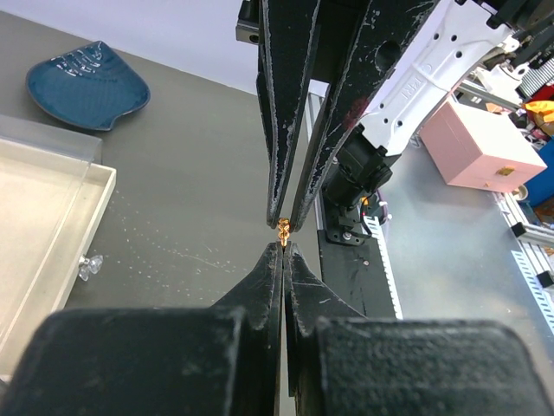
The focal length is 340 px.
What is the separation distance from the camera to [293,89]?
121mm

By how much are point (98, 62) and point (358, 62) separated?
576 mm

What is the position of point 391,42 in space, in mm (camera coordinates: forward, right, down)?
(109, 36, -54)

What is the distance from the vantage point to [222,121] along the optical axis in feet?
2.04

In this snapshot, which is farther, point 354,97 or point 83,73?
point 83,73

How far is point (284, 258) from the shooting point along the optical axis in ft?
0.41

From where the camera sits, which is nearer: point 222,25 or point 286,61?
point 286,61

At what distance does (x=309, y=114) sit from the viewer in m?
0.75

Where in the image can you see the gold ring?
[283,230]

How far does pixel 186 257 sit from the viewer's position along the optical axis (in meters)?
0.43

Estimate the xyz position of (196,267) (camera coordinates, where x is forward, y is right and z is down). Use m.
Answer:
(0.433, -0.108, 0.075)

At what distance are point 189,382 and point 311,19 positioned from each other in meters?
0.11

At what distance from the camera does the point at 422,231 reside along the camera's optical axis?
64.7 centimetres

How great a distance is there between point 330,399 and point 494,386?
1.5 cm

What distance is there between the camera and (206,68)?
701 mm

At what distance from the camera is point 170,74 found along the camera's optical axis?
64.6 centimetres

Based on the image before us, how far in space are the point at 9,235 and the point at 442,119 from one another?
840mm

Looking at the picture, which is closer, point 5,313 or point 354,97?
point 354,97
